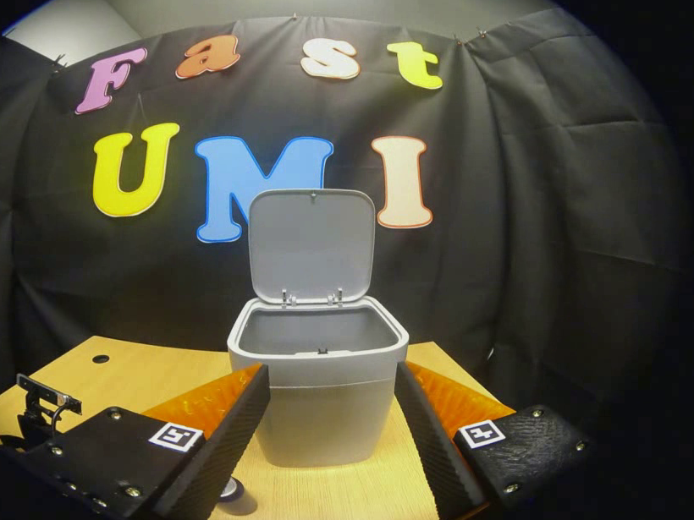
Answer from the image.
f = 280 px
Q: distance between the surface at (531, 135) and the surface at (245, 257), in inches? 36.0 in.
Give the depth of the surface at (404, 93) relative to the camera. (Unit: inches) 25.7 in.
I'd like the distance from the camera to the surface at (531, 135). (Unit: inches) 23.2 in.
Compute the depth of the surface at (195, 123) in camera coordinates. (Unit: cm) 55.3 cm.
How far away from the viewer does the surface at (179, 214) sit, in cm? 58.6 cm.
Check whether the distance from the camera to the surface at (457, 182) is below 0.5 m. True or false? False.
